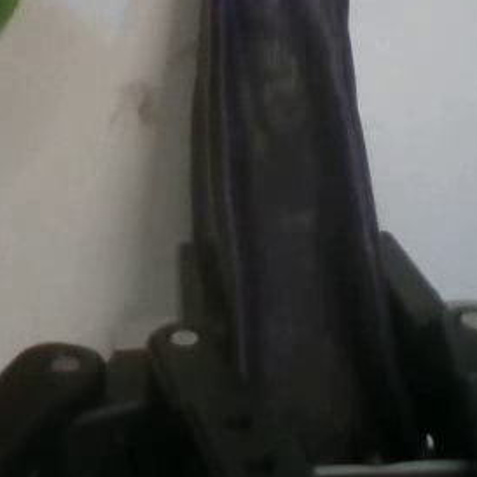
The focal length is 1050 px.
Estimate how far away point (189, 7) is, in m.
0.254
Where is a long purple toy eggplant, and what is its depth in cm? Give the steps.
Pixel: (283, 217)
Edges: (195, 115), (355, 95)
Size in pixels = √((355 - 195)² + (115 - 95)²) = 161 px
Physical size ≈ 2.8 cm
Distance = focal length · physical size / size in pixels = 1050 · 2.8 / 161 = 18.3 cm
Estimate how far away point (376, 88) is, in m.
0.252
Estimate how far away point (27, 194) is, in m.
0.240
